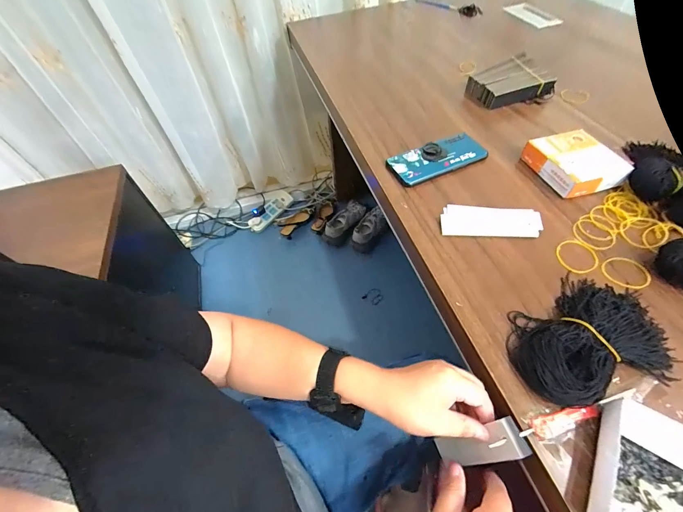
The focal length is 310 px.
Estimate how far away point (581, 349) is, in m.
0.302
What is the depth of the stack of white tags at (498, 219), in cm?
43.3
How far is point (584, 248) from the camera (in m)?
0.390
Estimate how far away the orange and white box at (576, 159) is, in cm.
47.1
